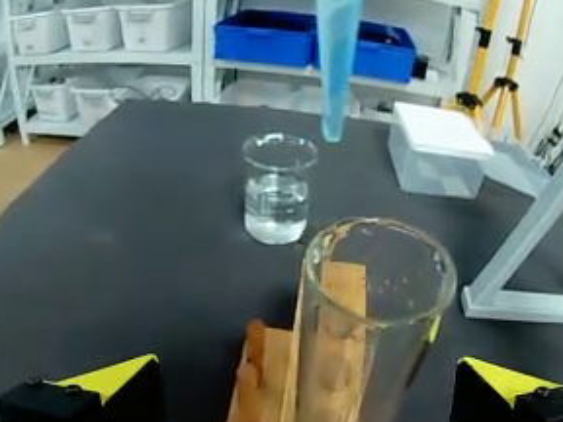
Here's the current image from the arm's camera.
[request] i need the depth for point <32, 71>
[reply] 2.078 meters or so.
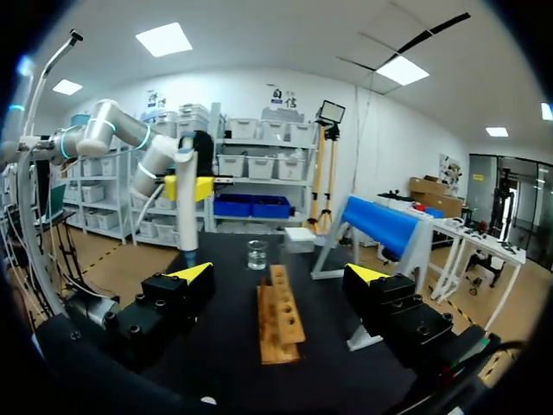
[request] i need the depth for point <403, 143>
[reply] 2.680 meters or so.
